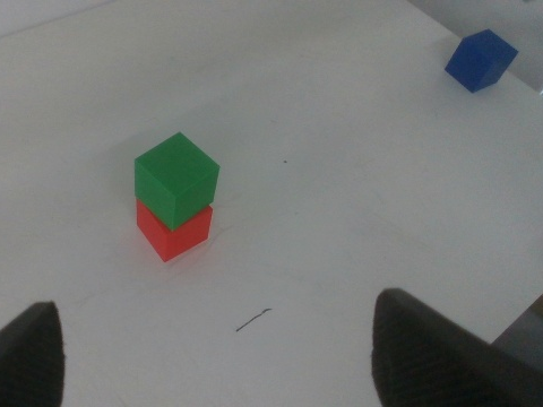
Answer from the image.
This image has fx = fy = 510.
(1) depth from camera for the blue cube
Tell me briefly.
Solution: The blue cube sits 628 millimeters from the camera.
(2) How wide do my fingers need to spread to hold the blue cube? Tell me briefly.
Solution: The blue cube has a width of 67 millimeters.
